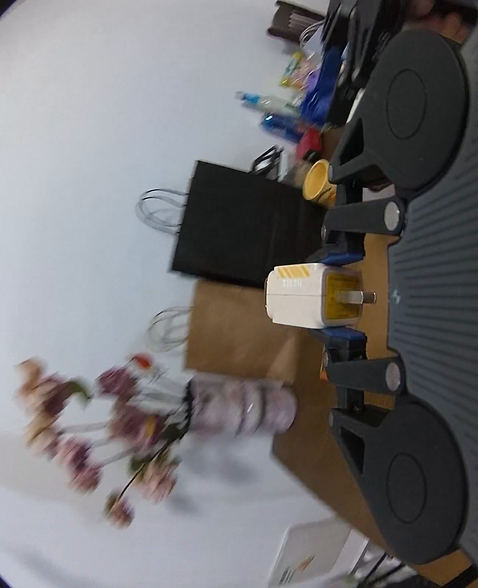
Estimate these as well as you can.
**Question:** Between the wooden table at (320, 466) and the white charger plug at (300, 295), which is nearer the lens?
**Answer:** The white charger plug

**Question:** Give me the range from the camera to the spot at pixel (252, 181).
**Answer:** 597 mm

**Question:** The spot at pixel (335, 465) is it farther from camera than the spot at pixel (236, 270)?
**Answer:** No

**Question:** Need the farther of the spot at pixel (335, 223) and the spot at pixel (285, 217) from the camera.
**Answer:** The spot at pixel (285, 217)

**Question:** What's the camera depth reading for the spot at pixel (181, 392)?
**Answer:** 622 mm

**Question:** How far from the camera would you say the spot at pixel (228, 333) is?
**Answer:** 610 mm

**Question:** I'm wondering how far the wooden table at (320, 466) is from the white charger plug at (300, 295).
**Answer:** 485 mm

